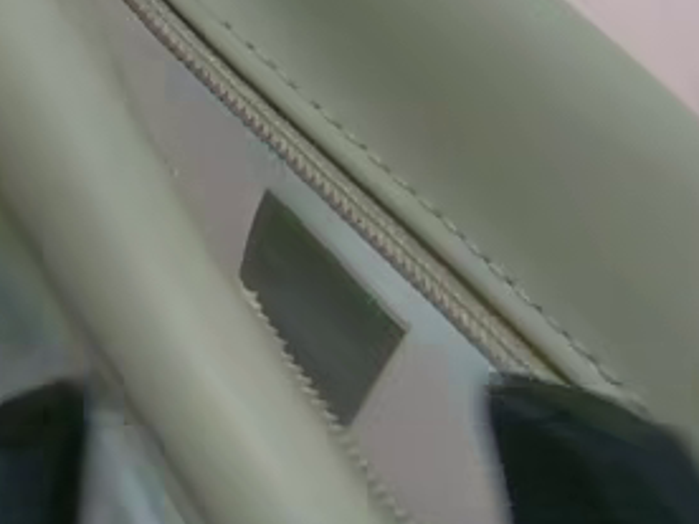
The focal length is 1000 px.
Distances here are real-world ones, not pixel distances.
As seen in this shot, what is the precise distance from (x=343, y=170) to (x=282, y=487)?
0.133 ft

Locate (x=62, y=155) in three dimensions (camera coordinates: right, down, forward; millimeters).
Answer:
(-24, -9, 83)

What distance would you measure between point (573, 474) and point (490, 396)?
0.081 ft

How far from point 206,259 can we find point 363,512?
0.025 metres

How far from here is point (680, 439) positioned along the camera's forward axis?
8.6 cm

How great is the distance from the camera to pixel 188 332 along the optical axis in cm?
8.2

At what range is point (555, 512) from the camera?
8.4cm

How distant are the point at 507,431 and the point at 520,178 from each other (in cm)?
2.6

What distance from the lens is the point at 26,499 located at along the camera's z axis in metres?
0.071

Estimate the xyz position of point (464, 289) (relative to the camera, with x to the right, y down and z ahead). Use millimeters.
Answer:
(12, 3, 111)

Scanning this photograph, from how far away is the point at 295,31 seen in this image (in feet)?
0.383

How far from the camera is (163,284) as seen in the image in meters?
0.083

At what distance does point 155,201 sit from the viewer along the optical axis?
86mm

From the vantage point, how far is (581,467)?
0.268ft

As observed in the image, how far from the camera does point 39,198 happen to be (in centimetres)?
8.3

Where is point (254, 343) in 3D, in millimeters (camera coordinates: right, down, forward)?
(-8, 7, 84)
